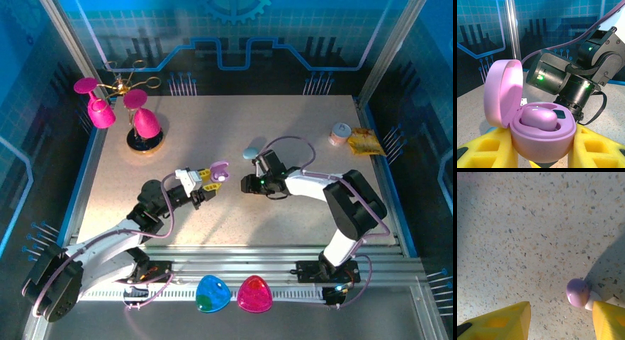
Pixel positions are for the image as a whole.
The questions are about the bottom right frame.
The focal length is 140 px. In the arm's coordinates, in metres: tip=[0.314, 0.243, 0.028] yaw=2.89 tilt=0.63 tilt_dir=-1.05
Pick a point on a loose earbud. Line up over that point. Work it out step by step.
Loose earbud: pixel (577, 292)
Going straight down, the gripper lands at: (571, 300)
Error right in the image ≈ 0.010 m
Error up in the image ≈ 0.011 m
Image right, in the arm's axes = (cos(yaw), sin(yaw)) = (cos(2.89), sin(2.89)) = (-0.969, 0.249)
Image up, in the arm's axes = (-sin(yaw), cos(yaw)) = (-0.249, -0.969)
Move = error right × image right + error up × image up = 0.010 × (-0.969, 0.249) + 0.011 × (-0.249, -0.969) = (-0.012, -0.008) m
Goal = tip + move = (0.314, 0.243) + (-0.012, -0.008) = (0.302, 0.235) m
Length of the move = √((-0.012)² + (-0.008)²) = 0.014 m
Already lined up (within 0.02 m)? 0.014 < 0.02, so yes
